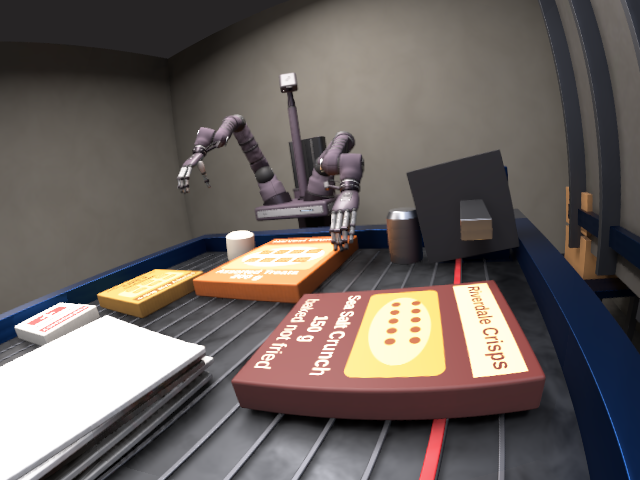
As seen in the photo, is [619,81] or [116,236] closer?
[619,81]

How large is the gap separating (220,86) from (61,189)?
1.72 meters

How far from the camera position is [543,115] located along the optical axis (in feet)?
5.81

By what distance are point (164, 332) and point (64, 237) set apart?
2.20m

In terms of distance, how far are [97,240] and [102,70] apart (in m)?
1.58

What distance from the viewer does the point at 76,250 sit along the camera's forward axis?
2.15 m

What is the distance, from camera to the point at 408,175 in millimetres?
829

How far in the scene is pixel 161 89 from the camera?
2930mm

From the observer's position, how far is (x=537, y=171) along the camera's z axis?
1892 millimetres

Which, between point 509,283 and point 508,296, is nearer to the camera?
point 508,296

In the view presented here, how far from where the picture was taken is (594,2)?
0.65 meters

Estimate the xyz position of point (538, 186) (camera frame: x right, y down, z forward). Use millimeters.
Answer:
(1544, -378, 1914)

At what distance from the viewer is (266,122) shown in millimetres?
2668

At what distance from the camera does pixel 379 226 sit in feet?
3.79

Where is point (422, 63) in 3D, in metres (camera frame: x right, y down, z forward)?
(0.742, -1.277, 2.031)

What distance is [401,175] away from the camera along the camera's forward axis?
232.4 cm

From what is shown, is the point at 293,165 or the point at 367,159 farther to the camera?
the point at 367,159

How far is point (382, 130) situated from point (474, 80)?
2.589 ft

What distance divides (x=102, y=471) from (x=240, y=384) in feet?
0.73

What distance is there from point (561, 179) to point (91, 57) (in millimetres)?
3999

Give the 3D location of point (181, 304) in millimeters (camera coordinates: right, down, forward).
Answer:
(-385, 179, 835)

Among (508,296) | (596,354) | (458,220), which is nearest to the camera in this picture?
(596,354)

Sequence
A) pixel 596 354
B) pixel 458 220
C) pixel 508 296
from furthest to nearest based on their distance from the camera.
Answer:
pixel 458 220, pixel 508 296, pixel 596 354
